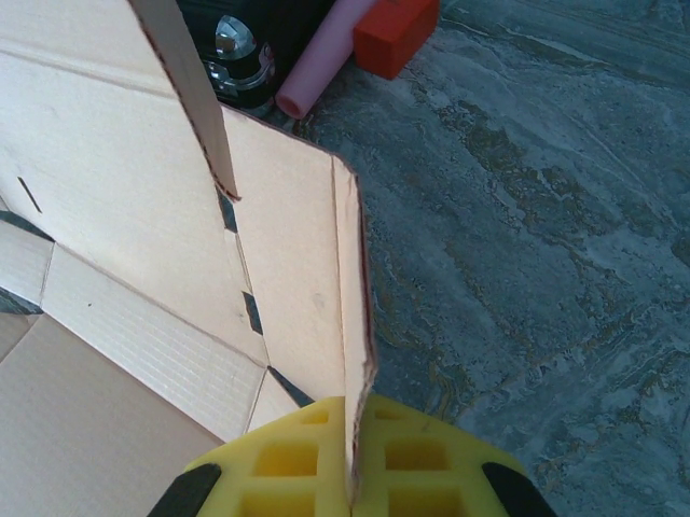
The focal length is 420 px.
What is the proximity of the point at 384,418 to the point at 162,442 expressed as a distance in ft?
0.467

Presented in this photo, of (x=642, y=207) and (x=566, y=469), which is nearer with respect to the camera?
(x=566, y=469)

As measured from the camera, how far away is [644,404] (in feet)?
0.602

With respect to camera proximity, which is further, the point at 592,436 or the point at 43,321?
the point at 43,321

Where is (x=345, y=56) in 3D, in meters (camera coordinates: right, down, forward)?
(-0.001, -0.131, 0.270)

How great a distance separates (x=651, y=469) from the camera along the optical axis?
0.173 metres

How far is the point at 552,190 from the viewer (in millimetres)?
233

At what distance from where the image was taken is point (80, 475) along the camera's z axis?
0.179 meters

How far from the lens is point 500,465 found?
62mm

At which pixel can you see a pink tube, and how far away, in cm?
(325,65), 26.1 cm

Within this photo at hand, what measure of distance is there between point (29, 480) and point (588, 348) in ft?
0.842

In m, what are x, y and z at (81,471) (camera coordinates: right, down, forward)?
(-0.114, 0.092, 0.180)

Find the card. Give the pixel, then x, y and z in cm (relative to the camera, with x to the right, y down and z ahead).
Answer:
[350, 414], at (0.1, 2.5, 6.9)

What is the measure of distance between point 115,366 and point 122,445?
36mm

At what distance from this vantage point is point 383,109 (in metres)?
0.268

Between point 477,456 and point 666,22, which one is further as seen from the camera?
point 666,22

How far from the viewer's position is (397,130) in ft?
0.852

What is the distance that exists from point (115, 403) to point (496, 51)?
307 millimetres

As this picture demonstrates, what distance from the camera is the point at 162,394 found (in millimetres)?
185
